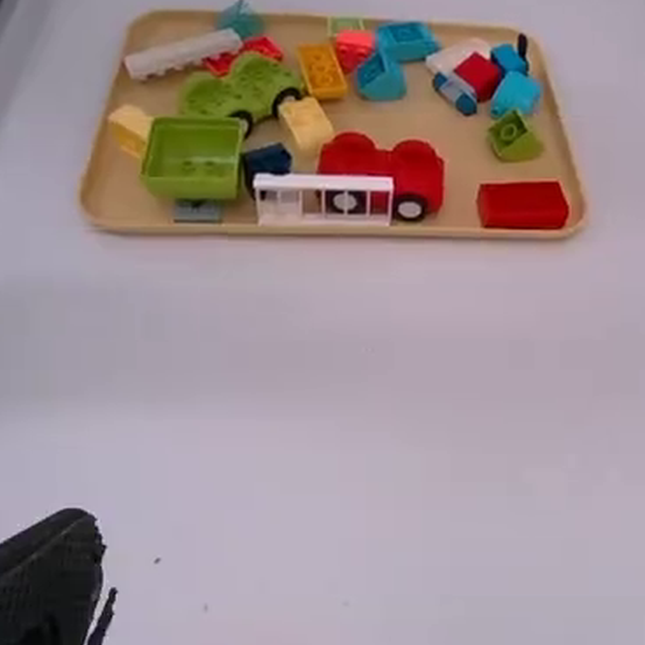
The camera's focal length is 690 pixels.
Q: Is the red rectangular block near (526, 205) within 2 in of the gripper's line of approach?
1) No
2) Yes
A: 1
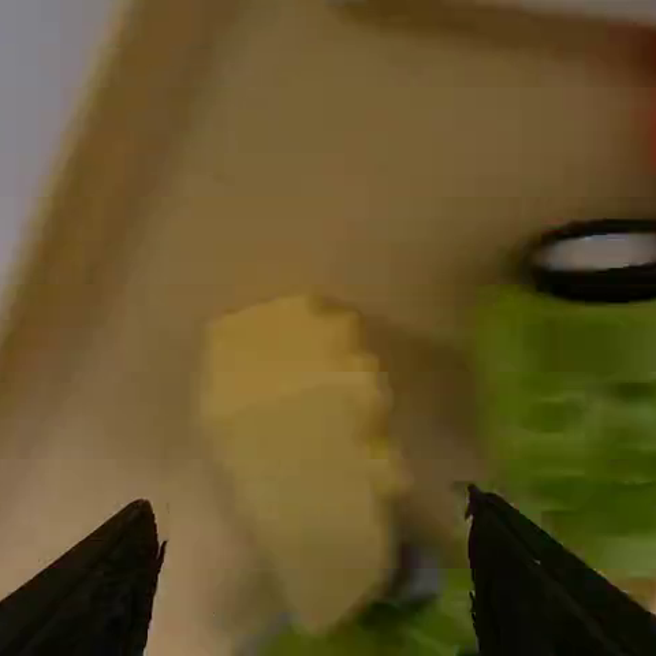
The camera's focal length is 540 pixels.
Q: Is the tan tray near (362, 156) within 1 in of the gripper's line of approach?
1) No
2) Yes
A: 1
